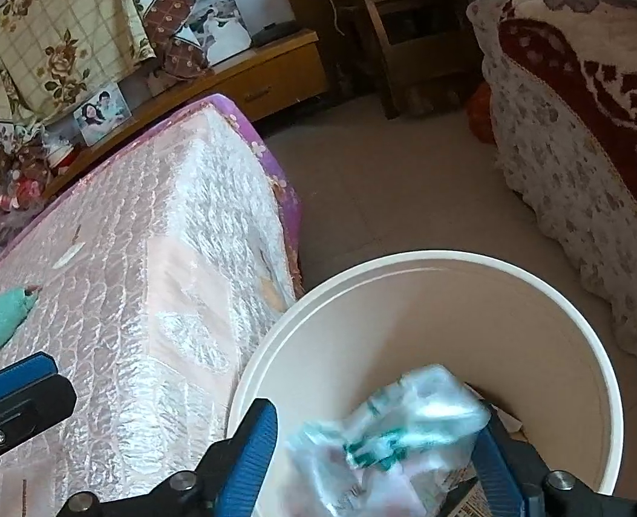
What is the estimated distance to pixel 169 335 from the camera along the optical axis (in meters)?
0.237

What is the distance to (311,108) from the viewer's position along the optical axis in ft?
5.237

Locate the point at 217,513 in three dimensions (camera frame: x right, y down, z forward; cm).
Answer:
(-2.3, 5.2, 6.3)

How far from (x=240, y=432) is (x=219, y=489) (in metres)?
0.025

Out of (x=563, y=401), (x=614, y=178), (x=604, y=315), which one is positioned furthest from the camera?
(x=604, y=315)

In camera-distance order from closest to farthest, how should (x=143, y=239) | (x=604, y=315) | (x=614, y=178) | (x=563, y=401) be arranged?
(x=563, y=401)
(x=143, y=239)
(x=614, y=178)
(x=604, y=315)

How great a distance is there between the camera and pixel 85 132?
138.0 cm

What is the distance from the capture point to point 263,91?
1331mm

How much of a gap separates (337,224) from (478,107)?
1.859 ft

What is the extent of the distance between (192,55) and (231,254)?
1330mm

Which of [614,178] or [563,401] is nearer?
[563,401]

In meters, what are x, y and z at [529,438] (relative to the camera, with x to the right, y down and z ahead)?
(0.227, 0.191, 0.324)

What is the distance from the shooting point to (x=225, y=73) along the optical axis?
1.262 metres

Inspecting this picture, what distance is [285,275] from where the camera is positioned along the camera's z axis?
1.951 feet

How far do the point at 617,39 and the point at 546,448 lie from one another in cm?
47.4

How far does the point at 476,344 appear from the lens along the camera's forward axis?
0.316 m

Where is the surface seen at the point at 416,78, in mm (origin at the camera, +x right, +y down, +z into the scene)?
(310, -626, 1140)

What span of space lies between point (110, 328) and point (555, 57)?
573 millimetres

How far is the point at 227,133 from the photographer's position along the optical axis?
0.593 m

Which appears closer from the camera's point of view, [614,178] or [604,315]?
[614,178]

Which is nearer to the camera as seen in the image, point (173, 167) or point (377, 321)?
point (377, 321)

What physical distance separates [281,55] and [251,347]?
1247mm

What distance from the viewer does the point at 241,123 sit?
0.698 meters
